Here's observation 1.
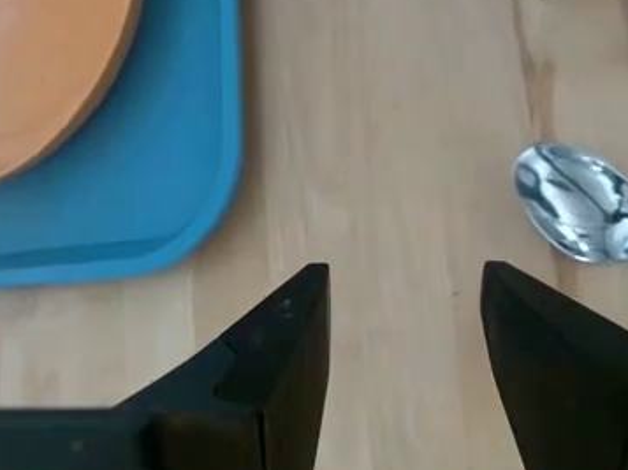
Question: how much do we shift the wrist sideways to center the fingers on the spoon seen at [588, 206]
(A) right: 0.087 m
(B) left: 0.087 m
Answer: (A)

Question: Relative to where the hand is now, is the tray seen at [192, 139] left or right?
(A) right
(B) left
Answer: (B)

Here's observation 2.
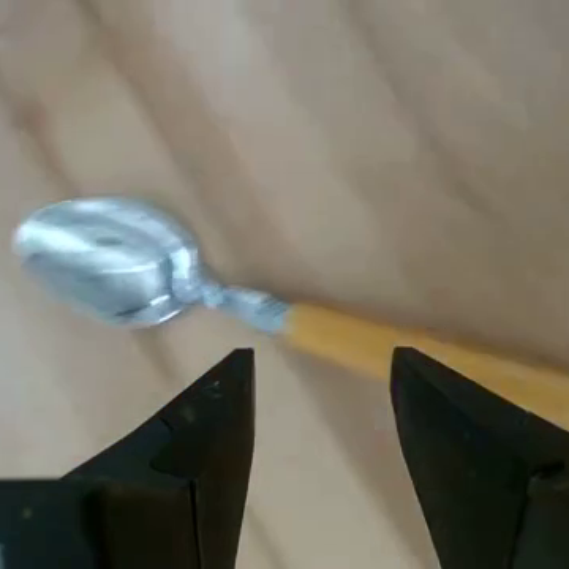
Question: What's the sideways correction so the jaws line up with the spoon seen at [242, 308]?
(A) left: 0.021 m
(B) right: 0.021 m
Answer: (A)

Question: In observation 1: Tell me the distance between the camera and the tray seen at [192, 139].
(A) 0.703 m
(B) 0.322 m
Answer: (B)

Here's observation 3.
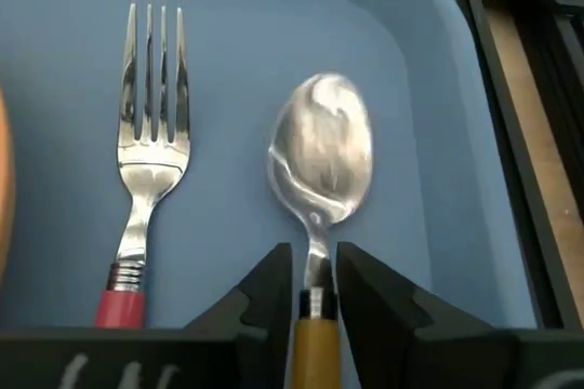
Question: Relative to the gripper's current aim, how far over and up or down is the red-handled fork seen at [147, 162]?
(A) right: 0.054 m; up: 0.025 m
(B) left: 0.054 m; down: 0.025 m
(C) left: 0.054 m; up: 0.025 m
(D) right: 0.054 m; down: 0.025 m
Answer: (C)

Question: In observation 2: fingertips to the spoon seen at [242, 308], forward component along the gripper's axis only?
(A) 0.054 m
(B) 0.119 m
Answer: (A)

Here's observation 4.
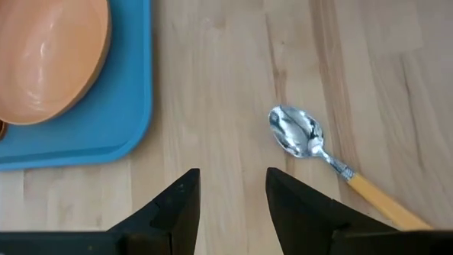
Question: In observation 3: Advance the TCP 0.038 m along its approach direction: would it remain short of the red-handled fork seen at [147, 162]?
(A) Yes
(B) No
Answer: (B)

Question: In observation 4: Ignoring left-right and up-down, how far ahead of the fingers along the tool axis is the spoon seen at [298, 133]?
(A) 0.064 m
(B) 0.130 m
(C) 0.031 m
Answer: (B)

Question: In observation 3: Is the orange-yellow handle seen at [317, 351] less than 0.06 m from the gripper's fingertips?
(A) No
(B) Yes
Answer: (B)

